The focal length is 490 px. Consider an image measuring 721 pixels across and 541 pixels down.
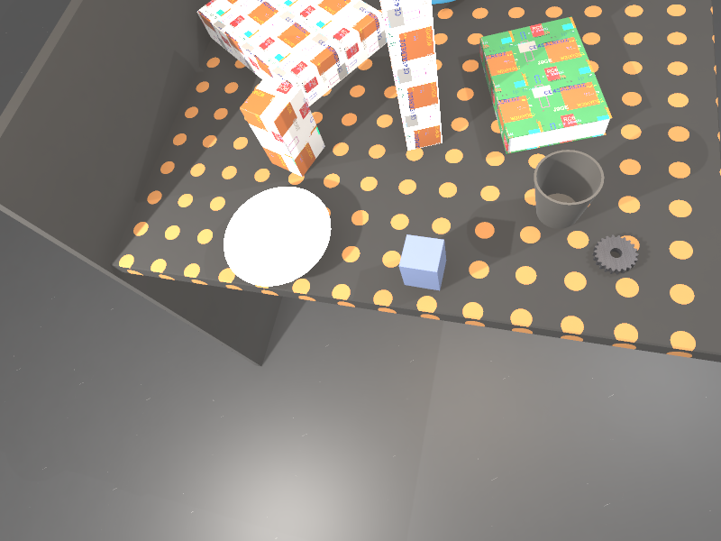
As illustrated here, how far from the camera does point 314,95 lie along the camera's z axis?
82.5 cm

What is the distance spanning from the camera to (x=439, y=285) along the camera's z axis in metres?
0.638

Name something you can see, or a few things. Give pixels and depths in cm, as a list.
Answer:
- cup (565,186): 65.8 cm
- bowl (277,236): 73.5 cm
- box (283,124): 68.1 cm

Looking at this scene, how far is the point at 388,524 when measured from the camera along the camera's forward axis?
113.5cm

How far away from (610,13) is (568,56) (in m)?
0.147

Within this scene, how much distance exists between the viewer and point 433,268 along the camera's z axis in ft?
1.974

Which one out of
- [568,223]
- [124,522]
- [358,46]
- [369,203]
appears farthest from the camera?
[124,522]

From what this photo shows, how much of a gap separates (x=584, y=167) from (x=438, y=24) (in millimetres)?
406

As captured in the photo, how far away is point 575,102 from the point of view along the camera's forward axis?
27.17 inches

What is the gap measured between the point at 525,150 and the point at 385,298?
0.300m

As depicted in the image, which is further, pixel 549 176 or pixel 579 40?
pixel 579 40

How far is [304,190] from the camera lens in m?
0.725

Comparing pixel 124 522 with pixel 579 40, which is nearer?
pixel 579 40

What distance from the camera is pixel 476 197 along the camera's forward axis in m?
0.700

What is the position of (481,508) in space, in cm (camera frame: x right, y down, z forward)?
(27.3, 53.5, 111.1)

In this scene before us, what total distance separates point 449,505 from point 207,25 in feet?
3.682

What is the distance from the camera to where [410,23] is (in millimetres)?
556

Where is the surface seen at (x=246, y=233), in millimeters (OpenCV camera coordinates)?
(-171, -56, 738)
